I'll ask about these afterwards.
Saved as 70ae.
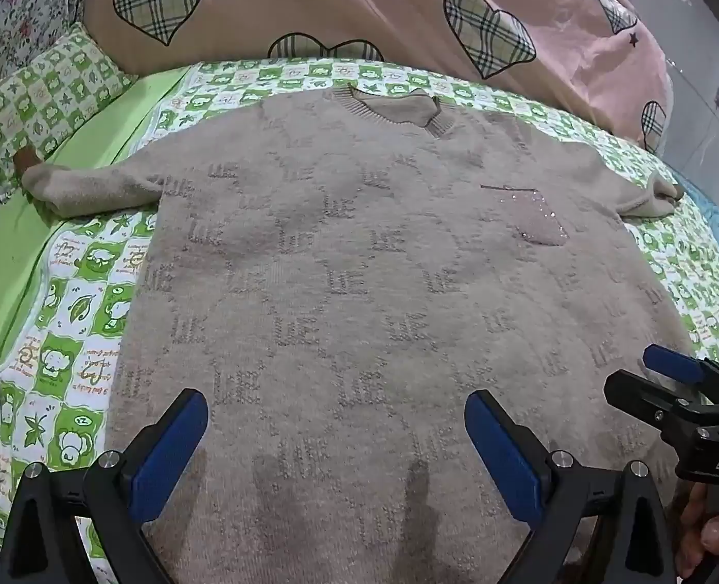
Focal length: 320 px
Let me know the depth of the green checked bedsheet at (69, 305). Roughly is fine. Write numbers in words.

Seventeen centimetres

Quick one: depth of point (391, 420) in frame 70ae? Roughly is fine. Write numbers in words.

Fifteen centimetres

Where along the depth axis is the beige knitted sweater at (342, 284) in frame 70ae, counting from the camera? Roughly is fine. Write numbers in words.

Twenty-one centimetres

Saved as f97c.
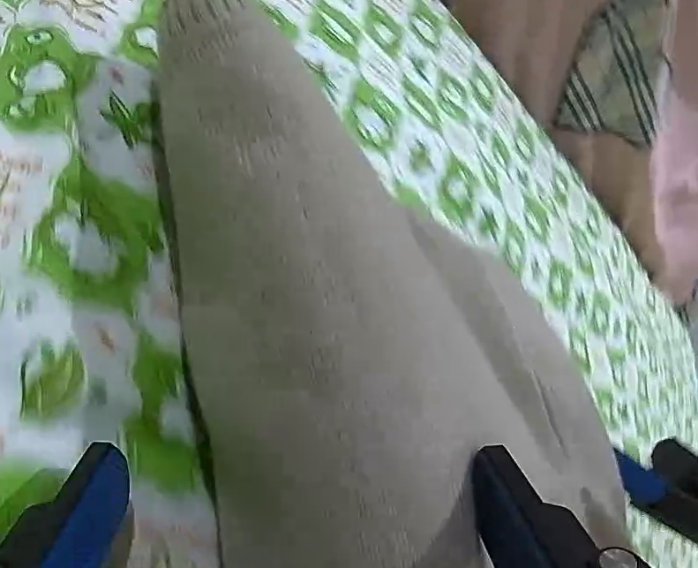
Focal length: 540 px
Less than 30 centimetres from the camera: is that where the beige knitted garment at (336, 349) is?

Yes

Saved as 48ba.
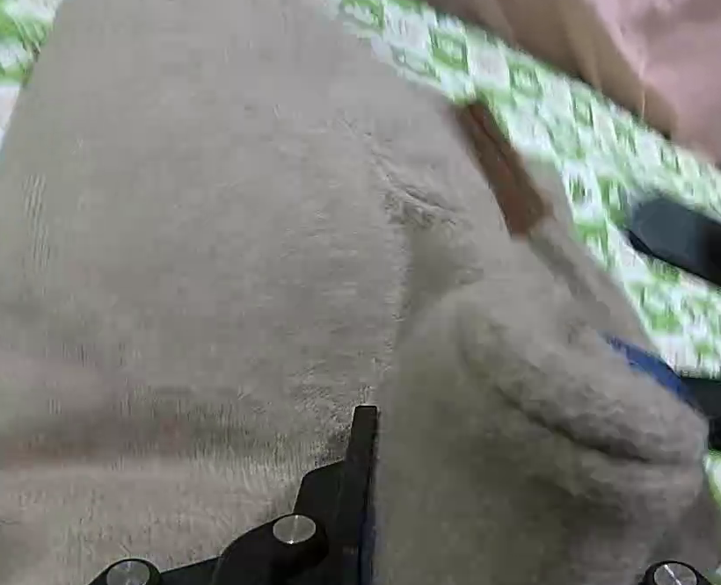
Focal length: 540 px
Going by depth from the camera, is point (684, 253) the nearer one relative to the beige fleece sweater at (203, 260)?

Yes

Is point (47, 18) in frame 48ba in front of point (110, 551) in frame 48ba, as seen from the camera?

No

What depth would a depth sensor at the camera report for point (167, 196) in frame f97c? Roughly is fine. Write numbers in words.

Eighteen centimetres

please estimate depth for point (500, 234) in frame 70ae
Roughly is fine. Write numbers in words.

Twenty-six centimetres

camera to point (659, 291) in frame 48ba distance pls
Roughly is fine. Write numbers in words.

Thirty-five centimetres

